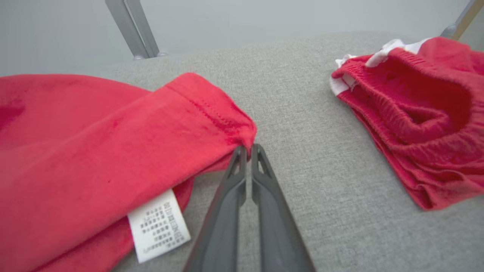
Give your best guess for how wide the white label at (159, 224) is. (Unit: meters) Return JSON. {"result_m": 0.026}
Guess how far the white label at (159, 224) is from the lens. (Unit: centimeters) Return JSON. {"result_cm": 9.2}
